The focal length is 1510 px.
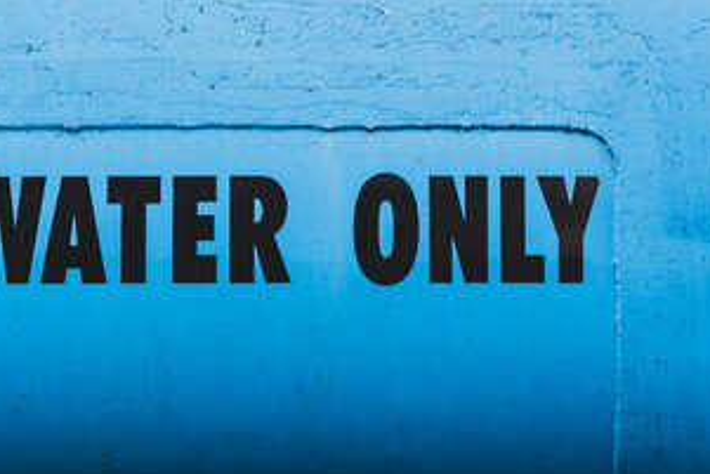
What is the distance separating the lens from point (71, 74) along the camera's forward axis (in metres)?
2.30

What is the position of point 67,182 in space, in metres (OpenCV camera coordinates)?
(-0.44, -0.08, 2.30)

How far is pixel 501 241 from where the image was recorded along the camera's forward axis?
7.70 ft

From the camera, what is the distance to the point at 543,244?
2.36 metres

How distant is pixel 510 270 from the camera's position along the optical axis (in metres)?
2.36

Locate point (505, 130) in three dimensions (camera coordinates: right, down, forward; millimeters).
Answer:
(233, -164, 2353)

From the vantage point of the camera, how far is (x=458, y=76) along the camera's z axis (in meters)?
2.35

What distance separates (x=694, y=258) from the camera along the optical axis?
236cm

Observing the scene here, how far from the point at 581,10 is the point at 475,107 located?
230 mm

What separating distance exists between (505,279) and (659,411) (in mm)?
315

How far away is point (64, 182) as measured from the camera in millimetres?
2296

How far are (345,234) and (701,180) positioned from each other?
56 cm

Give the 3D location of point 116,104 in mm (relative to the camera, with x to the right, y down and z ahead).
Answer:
(-367, -204, 2302)

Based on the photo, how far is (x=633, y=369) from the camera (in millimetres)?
2361

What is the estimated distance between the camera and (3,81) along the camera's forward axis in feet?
7.53

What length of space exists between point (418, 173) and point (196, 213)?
348 mm

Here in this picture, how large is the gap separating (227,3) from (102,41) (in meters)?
0.20

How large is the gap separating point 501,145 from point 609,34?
0.82 feet
